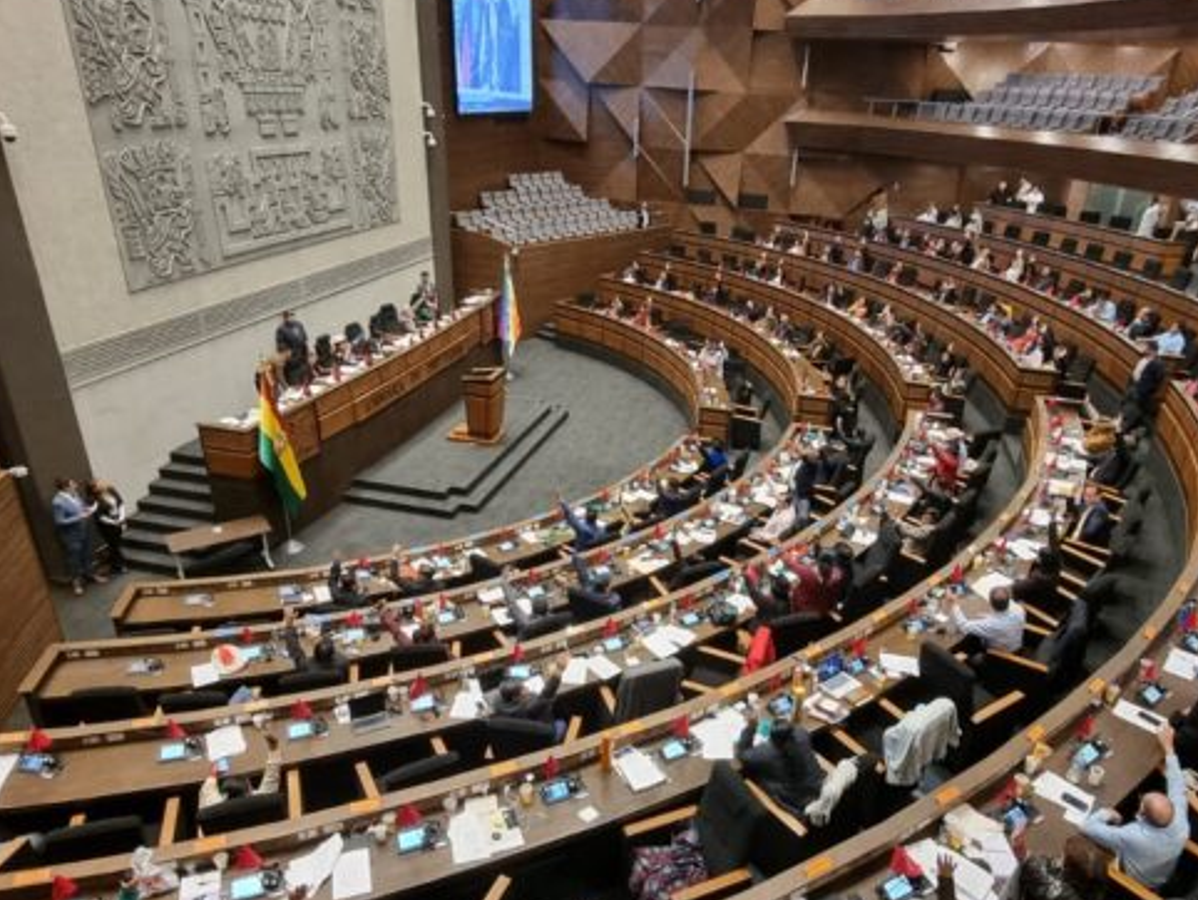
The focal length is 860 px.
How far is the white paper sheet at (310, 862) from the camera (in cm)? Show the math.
Edges: (285, 884), (344, 847)
Physical span ≈ 32.3 cm
Span in the image = √((344 − 285)² + (884 − 847)²) = 70 px
Distance = focal length × physical span / span in the image = 860 × 32.3 / 70 = 396.8 cm
